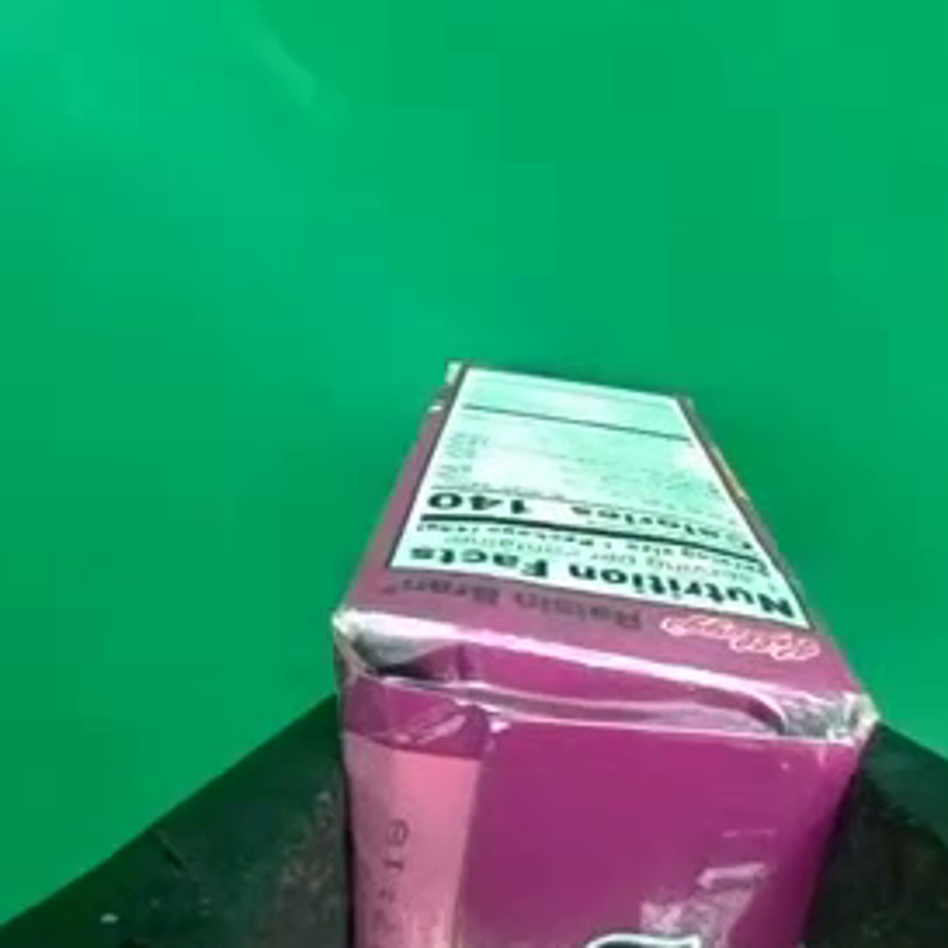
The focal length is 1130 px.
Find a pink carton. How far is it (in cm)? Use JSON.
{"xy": [605, 703], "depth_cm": 8.5}
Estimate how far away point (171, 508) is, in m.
0.251
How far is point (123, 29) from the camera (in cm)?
24.4
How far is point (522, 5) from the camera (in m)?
0.230
